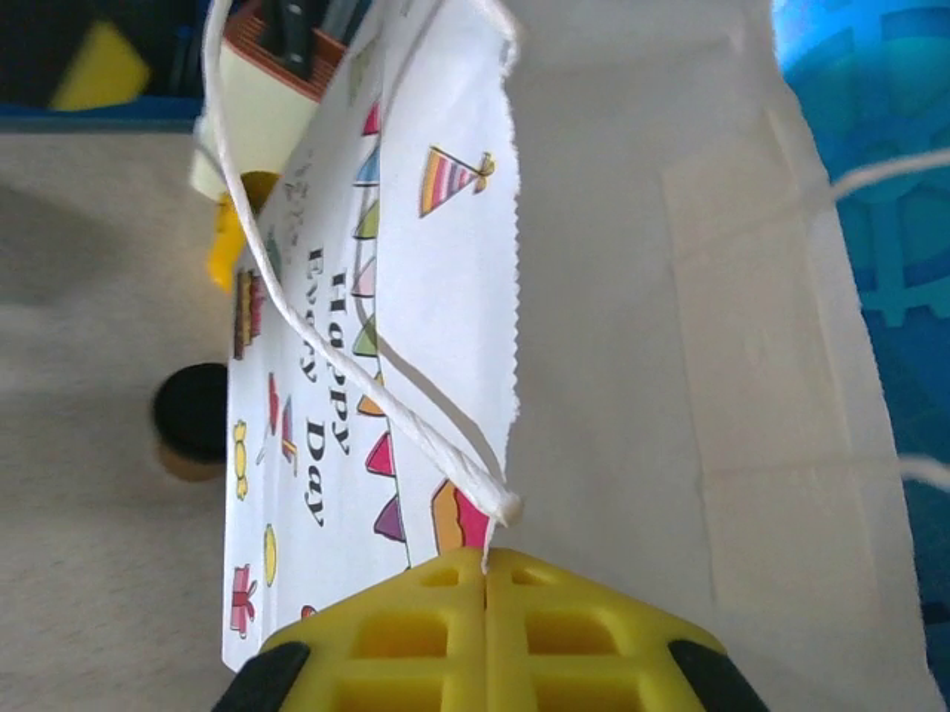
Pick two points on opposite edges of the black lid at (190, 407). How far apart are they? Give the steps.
Real size ~ 7.6 cm
Edge pixels: (190, 367), (190, 459)
Size in the image = 459 - 367 = 92 px
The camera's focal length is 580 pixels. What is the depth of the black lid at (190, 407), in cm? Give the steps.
Depth = focal length * real size / size in the image = 580 * 7.6 / 92 = 47.9 cm
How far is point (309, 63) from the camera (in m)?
0.600
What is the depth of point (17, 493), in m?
0.454
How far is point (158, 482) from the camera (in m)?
0.515
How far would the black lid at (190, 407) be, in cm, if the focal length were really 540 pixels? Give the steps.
Depth = focal length * real size / size in the image = 540 * 7.6 / 92 = 44.6 cm
